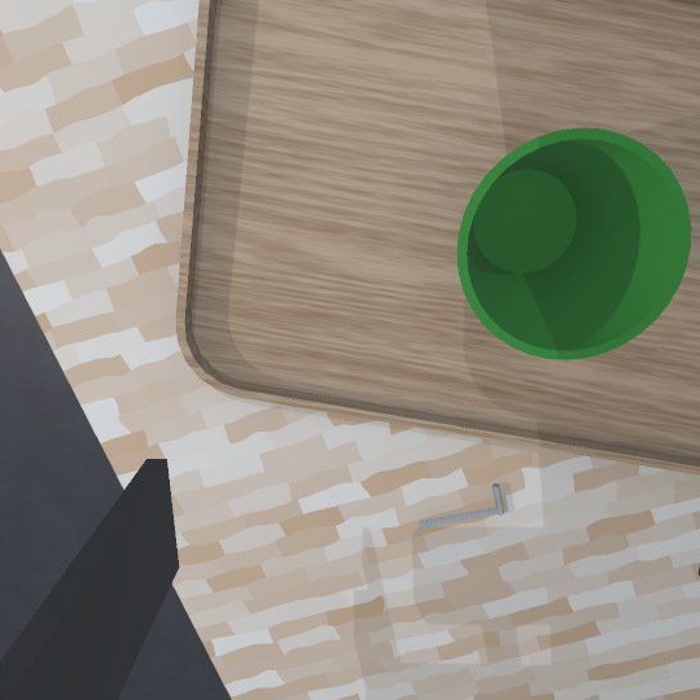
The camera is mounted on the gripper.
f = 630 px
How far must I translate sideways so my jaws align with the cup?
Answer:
Right 68 mm.
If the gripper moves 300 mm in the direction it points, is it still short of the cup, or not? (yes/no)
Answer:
No.
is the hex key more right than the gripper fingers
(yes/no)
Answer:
Yes.
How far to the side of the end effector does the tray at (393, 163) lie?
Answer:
Left 5 mm.
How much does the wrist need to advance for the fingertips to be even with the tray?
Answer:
181 mm.
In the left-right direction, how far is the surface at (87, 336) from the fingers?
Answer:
Left 144 mm.
